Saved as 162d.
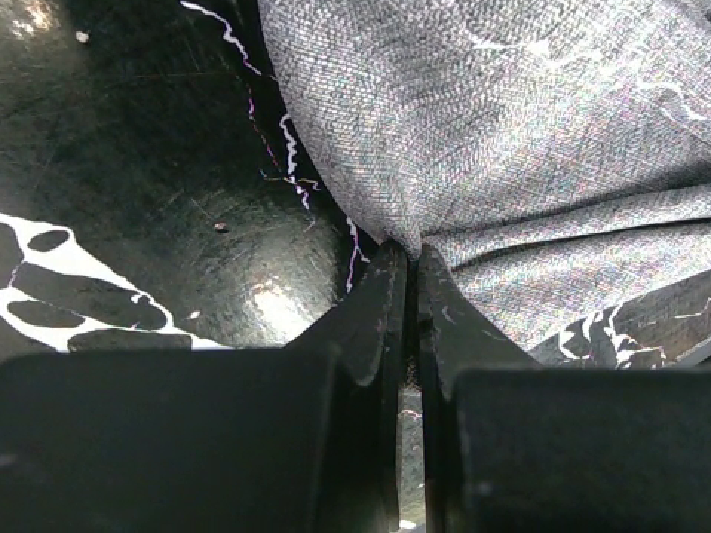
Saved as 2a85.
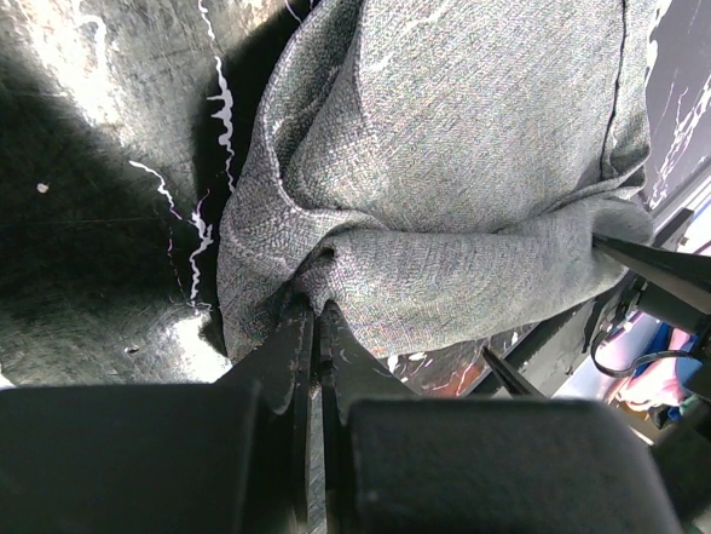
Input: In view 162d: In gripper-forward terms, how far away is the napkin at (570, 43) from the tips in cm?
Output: 2.7 cm
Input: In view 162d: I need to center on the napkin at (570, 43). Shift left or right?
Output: right
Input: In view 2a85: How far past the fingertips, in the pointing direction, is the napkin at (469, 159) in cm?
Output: 6.4 cm
